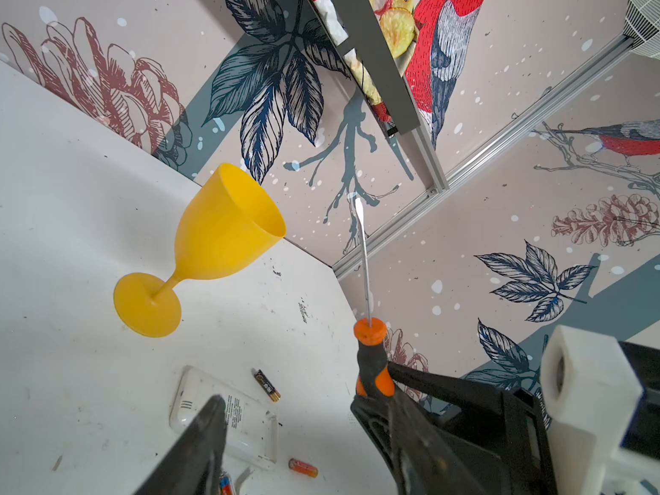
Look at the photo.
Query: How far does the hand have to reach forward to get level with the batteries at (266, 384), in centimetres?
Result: around 19.4 cm
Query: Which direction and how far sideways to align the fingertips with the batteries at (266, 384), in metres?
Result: left: 0.048 m
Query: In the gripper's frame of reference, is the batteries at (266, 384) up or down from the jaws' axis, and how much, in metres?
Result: down: 0.234 m
